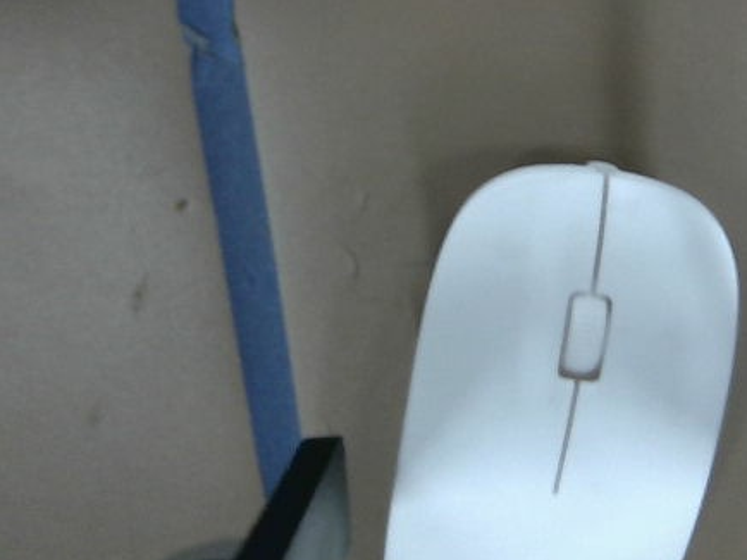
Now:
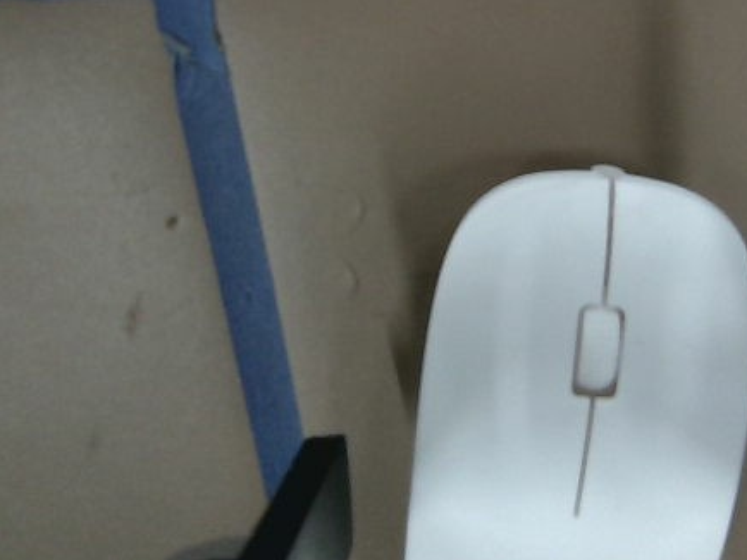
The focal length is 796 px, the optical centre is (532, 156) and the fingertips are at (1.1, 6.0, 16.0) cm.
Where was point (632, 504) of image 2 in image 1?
[610, 483]
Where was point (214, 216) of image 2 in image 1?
[223, 200]
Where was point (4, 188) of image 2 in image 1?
[20, 168]
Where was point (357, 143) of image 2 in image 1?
[363, 134]
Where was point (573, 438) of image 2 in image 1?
[556, 419]
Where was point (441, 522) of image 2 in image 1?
[431, 496]
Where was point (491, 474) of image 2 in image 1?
[481, 451]
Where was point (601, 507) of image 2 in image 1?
[580, 485]
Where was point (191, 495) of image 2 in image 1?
[187, 470]
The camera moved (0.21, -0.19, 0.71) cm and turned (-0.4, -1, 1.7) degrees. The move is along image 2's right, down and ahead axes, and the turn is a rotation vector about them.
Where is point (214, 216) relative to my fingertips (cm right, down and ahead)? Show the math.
Match in image 1: (223, 200)
Lens distortion: small
Without the rotation = (223, 200) rotated by (0.4, 1, -1.7) degrees = (240, 203)
Parallax in x = 240 - 214 = 26 px
Pixels from centre = 240 - 532 = -292 px
Depth = (focal length * move right - pixels from centre * move ahead) / parallax = (796 * 0.21 - (-292) * 0.71) / 26 = (167.16 - (-207.32)) / 26 = 374.48 / 26 = 14.4 cm
Right of the camera = (x - centre x) * depth / focal length = (214 - 532) * 14.4 / 796 = -5.8 cm
Down from the camera = (y - centre y) * depth / focal length = (216 - 156) * 14.4 / 796 = 1.1 cm
From the fingertips = (right, down, depth) - fingertips = (-5.8, 1.1, 14.4) - (1.1, 6.0, 16.0) = (-6.9, -4.9, -1.6) cm
Would closing now pinch that exact spot? no
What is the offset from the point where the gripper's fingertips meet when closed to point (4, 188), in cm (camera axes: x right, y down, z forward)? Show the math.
Match in image 1: (20, 168)
Lens distortion: small
Without the rotation = (20, 168) rotated by (0.4, 1, -1.7) degrees = (40, 177)
Parallax in x = 40 - 4 = 36 px
Pixels from centre = 40 - 532 = -492 px
Depth = (focal length * move right - pixels from centre * move ahead) / parallax = (796 * 0.21 - (-492) * 0.71) / 36 = (167.16 - (-349.32)) / 36 = 516.48 / 36 = 14.3 cm
Right of the camera = (x - centre x) * depth / focal length = (4 - 532) * 14.3 / 796 = -9.5 cm
Down from the camera = (y - centre y) * depth / focal length = (188 - 156) * 14.3 / 796 = 0.6 cm
From the fingertips = (right, down, depth) - fingertips = (-9.5, 0.6, 14.3) - (1.1, 6.0, 16.0) = (-10.6, -5.4, -1.7) cm
Would closing now pinch that exact spot? no
